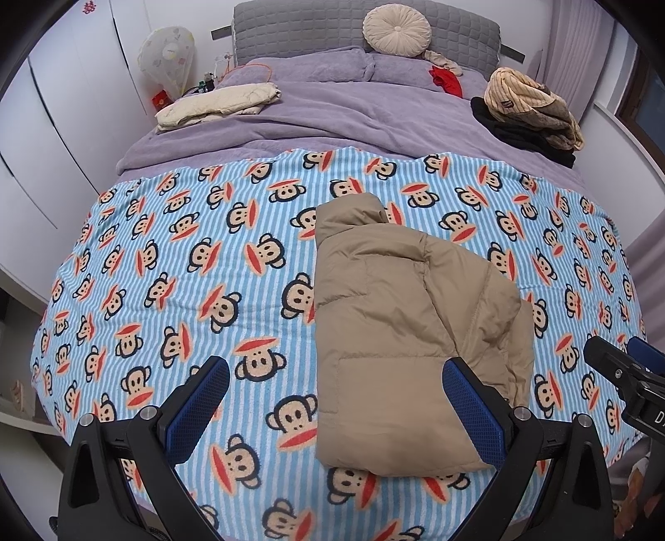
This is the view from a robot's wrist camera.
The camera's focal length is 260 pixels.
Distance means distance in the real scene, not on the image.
What is the Euclidean distance between the spot at pixel (523, 258) and the spot at pixel (520, 162)?
16.1 inches
Is the spot at pixel (174, 119) or is the spot at pixel (518, 235) the farther one from the camera?
the spot at pixel (174, 119)
How much further from the camera does the spot at pixel (432, 182) appear to be than the spot at pixel (309, 238)?
2.8 inches
